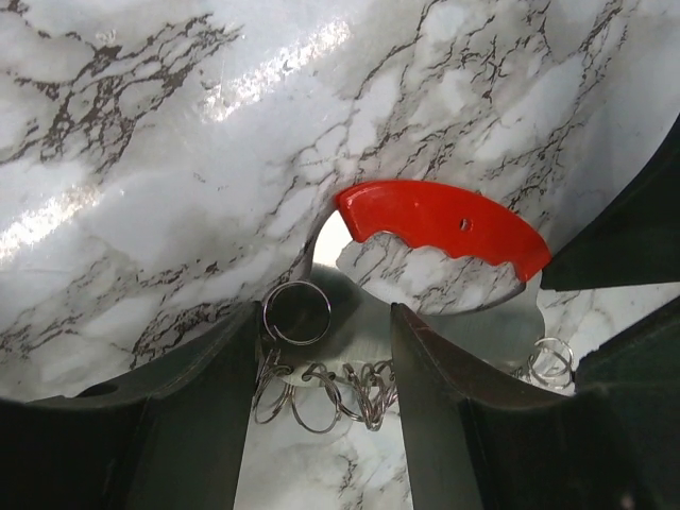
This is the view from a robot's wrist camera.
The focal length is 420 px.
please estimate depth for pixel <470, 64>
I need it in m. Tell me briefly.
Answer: Roughly 0.171 meters.
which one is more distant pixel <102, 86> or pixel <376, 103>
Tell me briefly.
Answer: Pixel <376, 103> is farther.
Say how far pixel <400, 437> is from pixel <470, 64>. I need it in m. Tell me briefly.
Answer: approx 0.168 meters
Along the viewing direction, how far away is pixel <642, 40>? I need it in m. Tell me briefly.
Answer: Close to 0.211 meters.
